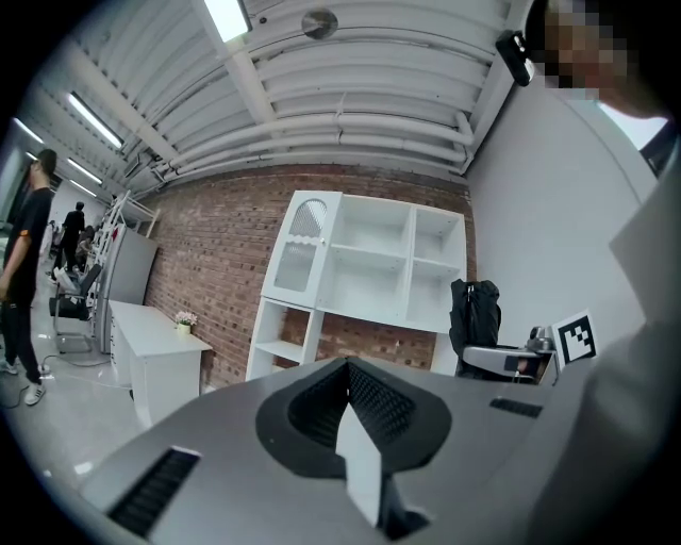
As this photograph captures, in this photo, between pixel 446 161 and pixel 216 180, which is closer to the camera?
pixel 446 161

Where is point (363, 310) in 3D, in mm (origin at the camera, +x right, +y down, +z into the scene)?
(118, 223, 919)

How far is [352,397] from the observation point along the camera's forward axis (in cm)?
9.5

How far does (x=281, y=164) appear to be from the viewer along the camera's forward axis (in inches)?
55.62

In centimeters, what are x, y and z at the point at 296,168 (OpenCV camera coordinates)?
(-45.5, -100.6, 136.9)

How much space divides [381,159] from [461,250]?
1.037 meters

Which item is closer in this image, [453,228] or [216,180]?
[453,228]

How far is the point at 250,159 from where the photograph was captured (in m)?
1.287

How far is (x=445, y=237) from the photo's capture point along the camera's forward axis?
0.906 m

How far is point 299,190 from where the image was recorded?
128.4 cm

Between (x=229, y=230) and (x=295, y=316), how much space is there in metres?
1.033

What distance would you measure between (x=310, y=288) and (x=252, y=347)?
1.404ft

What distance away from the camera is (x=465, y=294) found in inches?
8.70

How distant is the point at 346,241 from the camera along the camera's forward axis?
1.036 m

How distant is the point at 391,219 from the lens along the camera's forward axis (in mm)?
964

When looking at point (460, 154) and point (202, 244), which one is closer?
point (460, 154)

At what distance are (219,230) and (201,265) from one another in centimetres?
37.6

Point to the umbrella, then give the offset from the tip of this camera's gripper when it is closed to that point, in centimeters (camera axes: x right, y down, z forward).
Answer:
(475, 315), offset (19.2, 1.2, 8.9)
